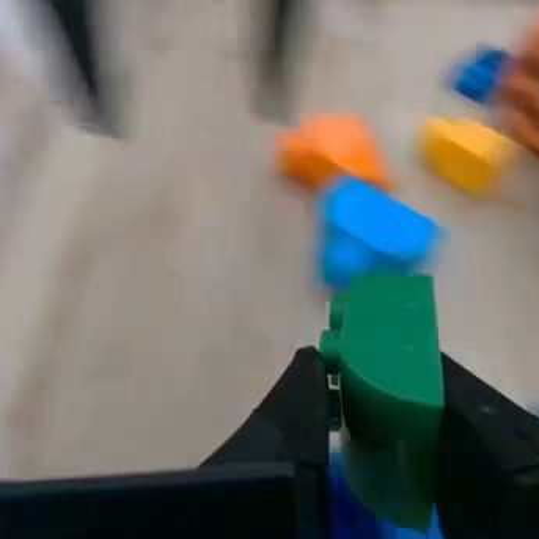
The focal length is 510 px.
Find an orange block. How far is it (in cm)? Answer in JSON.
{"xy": [327, 150], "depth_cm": 30.6}
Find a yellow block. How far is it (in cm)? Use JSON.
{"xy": [470, 151], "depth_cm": 31.6}
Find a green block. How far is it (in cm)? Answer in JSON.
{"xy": [379, 346], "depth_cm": 9.8}
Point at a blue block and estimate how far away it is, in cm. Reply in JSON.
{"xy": [476, 71], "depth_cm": 39.2}
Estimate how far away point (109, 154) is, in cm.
33.0
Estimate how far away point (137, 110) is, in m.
0.36
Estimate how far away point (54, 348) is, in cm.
24.9
